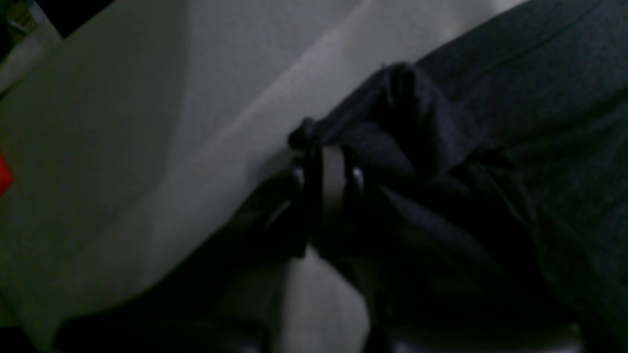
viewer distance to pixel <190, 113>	15 cm
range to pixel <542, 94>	16 cm
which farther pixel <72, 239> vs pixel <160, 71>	pixel <160, 71>
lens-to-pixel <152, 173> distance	14 cm
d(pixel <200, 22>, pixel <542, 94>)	21 cm
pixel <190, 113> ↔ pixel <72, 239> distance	8 cm
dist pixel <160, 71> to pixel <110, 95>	3 cm
